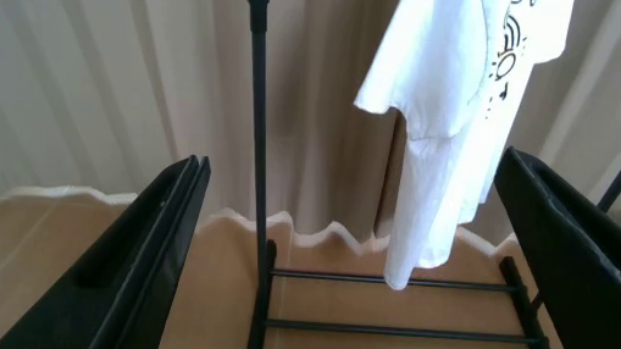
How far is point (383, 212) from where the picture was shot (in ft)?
3.996

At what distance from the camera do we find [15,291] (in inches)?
43.92

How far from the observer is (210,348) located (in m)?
1.004

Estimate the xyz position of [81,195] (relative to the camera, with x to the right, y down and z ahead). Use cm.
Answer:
(-78.2, 7.3, 138.2)

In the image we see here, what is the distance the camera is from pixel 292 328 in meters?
1.057

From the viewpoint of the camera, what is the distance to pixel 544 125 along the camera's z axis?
990 mm

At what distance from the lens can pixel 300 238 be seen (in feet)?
4.262

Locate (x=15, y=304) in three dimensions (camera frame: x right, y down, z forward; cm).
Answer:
(-79.1, 34.9, 108.1)

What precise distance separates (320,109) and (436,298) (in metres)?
0.645

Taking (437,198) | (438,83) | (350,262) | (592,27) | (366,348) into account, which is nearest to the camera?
(438,83)

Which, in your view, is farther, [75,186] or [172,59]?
[75,186]

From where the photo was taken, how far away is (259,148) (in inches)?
31.18

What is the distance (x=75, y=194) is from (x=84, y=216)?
91 mm

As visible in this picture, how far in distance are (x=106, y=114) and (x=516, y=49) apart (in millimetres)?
1036

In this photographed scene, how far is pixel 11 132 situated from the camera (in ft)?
4.004

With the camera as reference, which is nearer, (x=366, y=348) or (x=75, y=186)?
(x=366, y=348)

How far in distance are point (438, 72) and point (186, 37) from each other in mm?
666

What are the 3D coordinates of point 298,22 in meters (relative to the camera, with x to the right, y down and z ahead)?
(-0.027, -0.339, 0.902)

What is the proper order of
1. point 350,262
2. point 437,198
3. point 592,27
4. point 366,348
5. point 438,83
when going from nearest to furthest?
point 438,83
point 437,198
point 592,27
point 366,348
point 350,262

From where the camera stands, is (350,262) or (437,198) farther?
(350,262)

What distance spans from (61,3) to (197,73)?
0.335 m

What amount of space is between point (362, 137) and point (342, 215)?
30.5 centimetres

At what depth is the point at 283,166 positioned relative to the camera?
1173mm
